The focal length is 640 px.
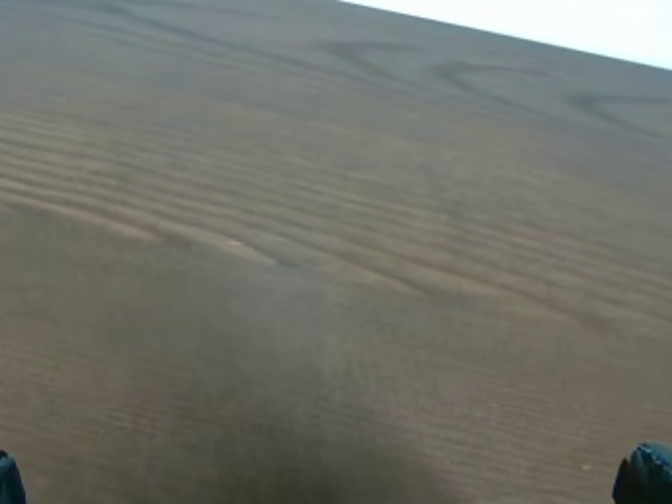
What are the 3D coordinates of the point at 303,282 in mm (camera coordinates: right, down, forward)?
(-17, 15, 320)

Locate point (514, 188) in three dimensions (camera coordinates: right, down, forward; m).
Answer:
(0.115, -0.041, 0.413)

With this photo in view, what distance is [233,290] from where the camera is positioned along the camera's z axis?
309 millimetres

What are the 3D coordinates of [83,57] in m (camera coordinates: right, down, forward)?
(-0.178, -0.136, 0.440)

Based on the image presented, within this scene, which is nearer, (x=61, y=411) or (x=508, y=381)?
(x=61, y=411)

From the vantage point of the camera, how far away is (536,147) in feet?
1.490

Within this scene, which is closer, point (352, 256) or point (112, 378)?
point (112, 378)

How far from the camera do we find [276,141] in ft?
1.328

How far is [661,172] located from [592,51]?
0.614 ft

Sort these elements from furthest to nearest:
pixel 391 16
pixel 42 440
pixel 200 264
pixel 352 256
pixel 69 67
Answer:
1. pixel 391 16
2. pixel 69 67
3. pixel 352 256
4. pixel 200 264
5. pixel 42 440

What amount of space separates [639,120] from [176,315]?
16.03 inches

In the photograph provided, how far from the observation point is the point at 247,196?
361 millimetres

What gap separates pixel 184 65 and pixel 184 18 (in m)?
0.076

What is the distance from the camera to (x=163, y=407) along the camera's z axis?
0.257m

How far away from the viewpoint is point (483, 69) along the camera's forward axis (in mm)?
529

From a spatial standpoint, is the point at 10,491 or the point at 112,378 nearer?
the point at 10,491

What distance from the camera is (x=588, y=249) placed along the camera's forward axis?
38.0cm

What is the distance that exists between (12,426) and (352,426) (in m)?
0.134

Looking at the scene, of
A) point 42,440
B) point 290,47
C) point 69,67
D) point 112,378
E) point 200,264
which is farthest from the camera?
point 290,47

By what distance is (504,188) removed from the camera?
411mm

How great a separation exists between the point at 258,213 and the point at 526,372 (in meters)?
0.162

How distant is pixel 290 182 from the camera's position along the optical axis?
14.84 inches

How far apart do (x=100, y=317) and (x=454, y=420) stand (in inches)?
6.44
